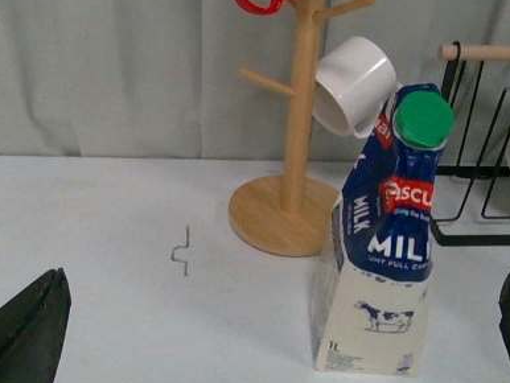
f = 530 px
Could you work out how far sideways the hand must move to line up with the milk seen at (386, 248) (cm)? Answer in a sentence.
Lining my fingers up with the milk seen at (386, 248) takes a sideways move of 8.3cm right.
distance camera the milk seen at (386, 248)
In cm, please. Answer in a sentence.
The distance between the lens and the milk seen at (386, 248) is 30.2cm.
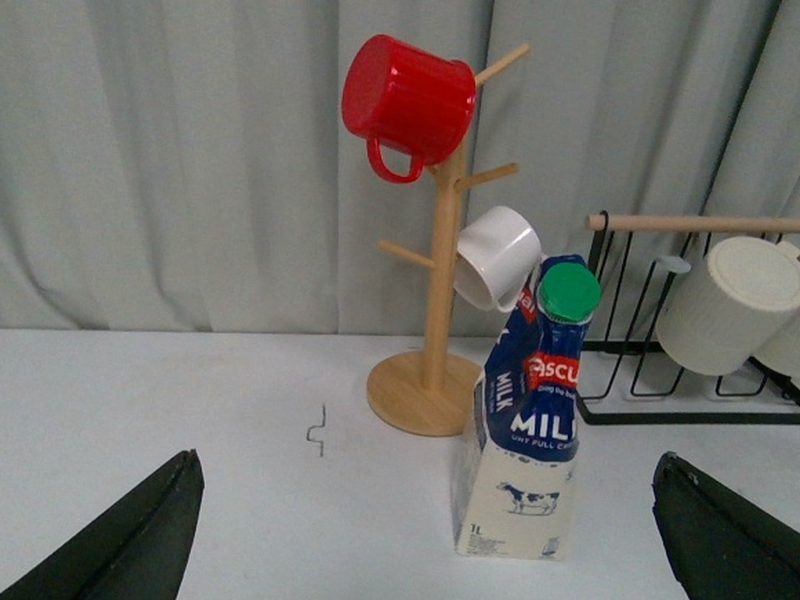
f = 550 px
Could you work out how far sideways the hand must move to line up with the milk seen at (522, 415) (cm)? Answer in a sentence.
Lining my fingers up with the milk seen at (522, 415) takes a sideways move of 7.8cm right.
distance camera the milk seen at (522, 415)
In cm, please. Answer in a sentence.
The distance between the lens and the milk seen at (522, 415) is 30.5cm.
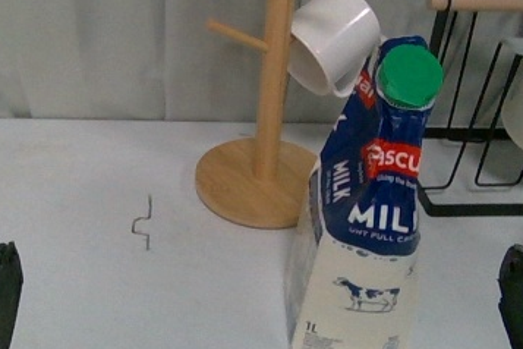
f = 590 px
Could you work out how far sideways the hand must move to line up with the milk (cm)? Answer in a sentence.
Lining my fingers up with the milk takes a sideways move of 7.7cm right.
distance camera the milk
In cm, please. Answer in a sentence.
The distance between the lens and the milk is 30.3cm.
